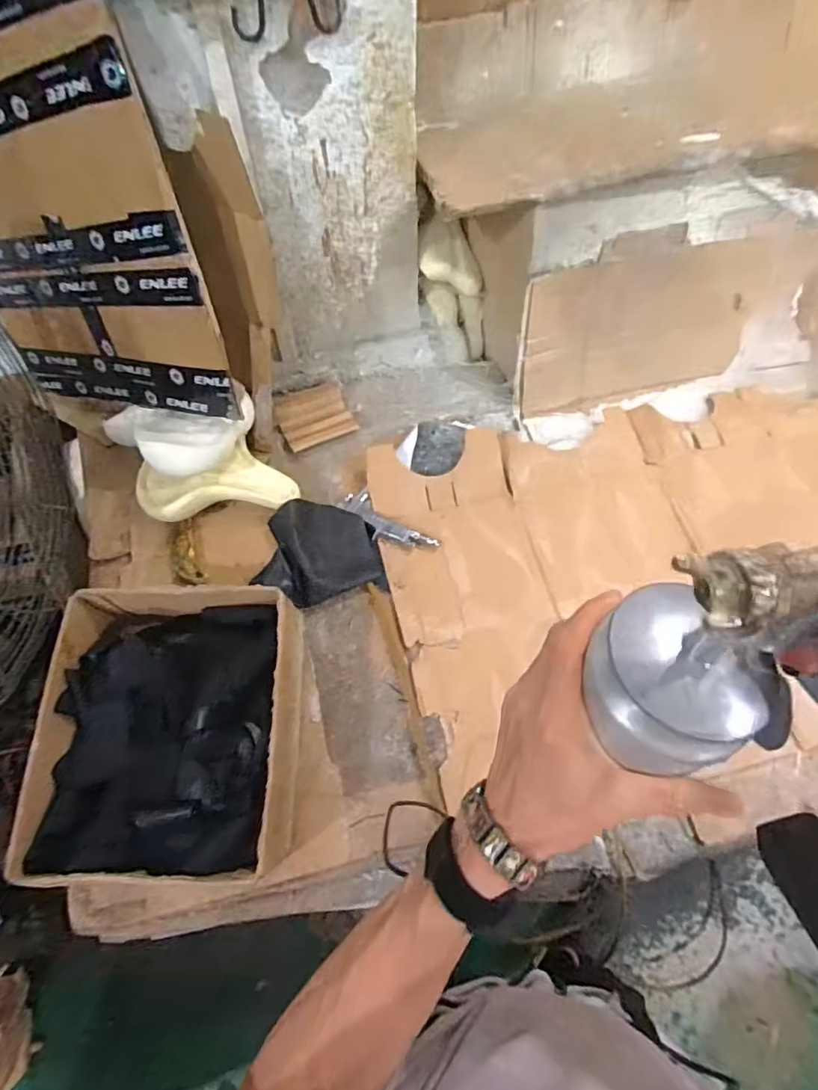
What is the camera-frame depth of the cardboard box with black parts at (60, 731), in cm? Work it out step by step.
Edge pixels: (157, 587), (157, 883)
Real span across the line of sight ≈ 36.7 cm
Apparent span = 883 − 587 = 296 px
Focal length ≈ 540 px
Depth = focal length × real span ÷ apparent span = 540 × 36.7 ÷ 296 = 67.0 cm
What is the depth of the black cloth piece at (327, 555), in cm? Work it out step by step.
Edge pixels: (251, 581), (387, 581)
Real span across the line of sight ≈ 20.7 cm
Apparent span = 387 − 251 = 136 px
Depth = focal length × real span ÷ apparent span = 540 × 20.7 ÷ 136 = 82.2 cm
